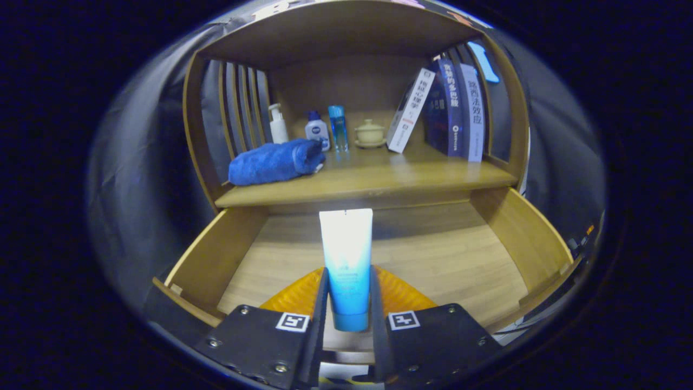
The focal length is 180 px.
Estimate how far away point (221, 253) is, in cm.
21.5
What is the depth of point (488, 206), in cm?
26.9
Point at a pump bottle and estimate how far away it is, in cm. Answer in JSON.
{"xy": [278, 124], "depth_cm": 39.1}
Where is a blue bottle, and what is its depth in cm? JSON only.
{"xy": [338, 127], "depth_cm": 41.1}
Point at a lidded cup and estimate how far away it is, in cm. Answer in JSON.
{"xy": [370, 132], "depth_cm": 39.9}
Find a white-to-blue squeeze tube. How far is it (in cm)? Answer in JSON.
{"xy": [346, 260], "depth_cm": 12.5}
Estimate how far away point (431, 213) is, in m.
0.334
